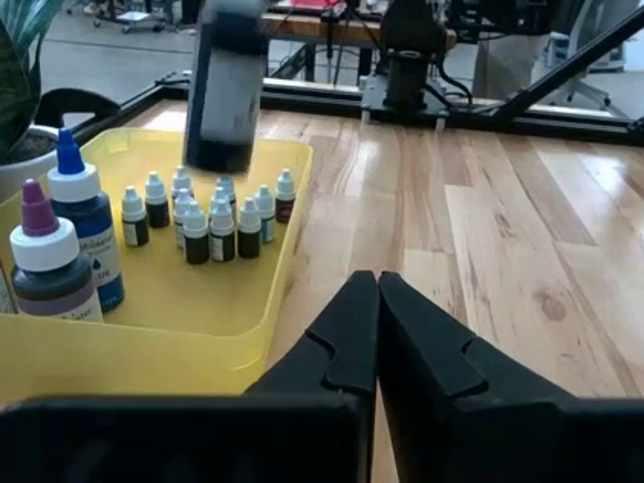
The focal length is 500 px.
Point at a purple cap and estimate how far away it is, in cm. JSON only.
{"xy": [39, 222], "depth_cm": 22.2}
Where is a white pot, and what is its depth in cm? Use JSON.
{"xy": [8, 176], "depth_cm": 34.1}
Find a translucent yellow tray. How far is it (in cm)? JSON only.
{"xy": [182, 340], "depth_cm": 21.6}
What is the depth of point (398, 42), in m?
0.674
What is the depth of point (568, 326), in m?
0.343
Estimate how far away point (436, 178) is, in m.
0.558
